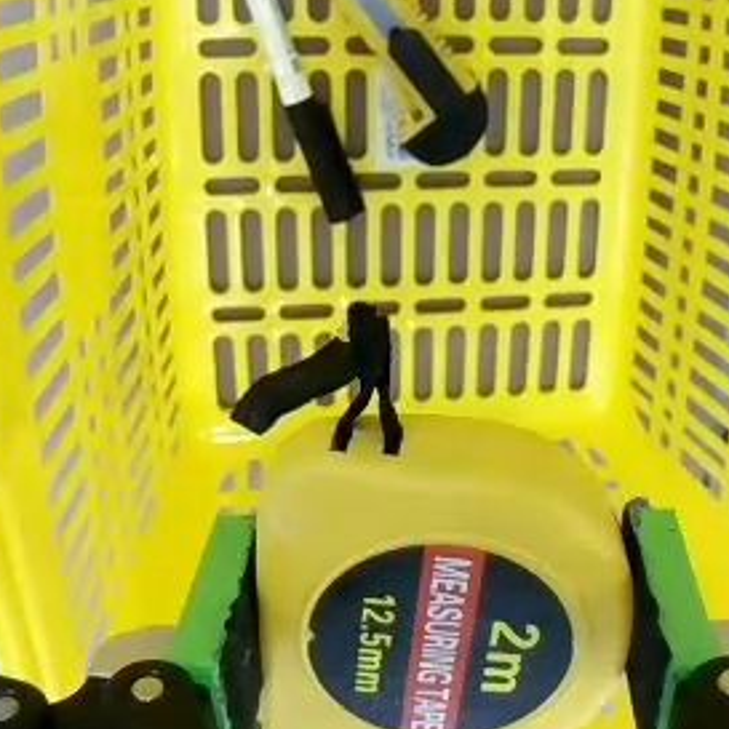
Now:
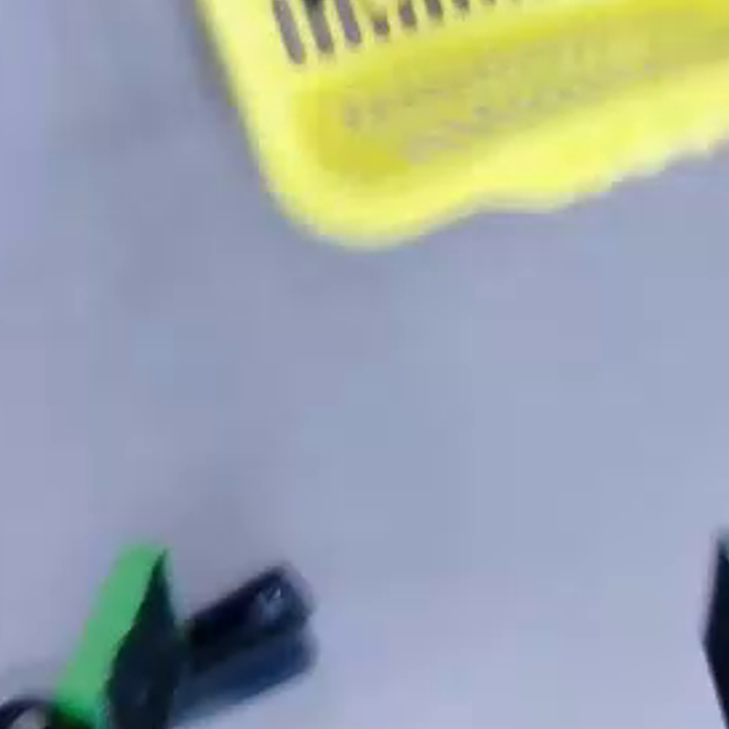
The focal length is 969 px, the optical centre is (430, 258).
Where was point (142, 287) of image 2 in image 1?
hidden
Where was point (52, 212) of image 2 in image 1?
out of view
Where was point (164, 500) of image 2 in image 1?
hidden
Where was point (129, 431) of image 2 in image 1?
out of view
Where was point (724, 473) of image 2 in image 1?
out of view
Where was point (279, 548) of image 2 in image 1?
out of view
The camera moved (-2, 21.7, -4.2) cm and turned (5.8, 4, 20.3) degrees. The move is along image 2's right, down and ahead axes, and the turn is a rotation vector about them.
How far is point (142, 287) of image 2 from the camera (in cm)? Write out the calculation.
In image 1: hidden, so can't triangulate
Depth by eye ≈ 42.3 cm
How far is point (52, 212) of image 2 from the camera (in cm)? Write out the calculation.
In image 1: out of view, so can't triangulate
Depth by eye ≈ 40.5 cm
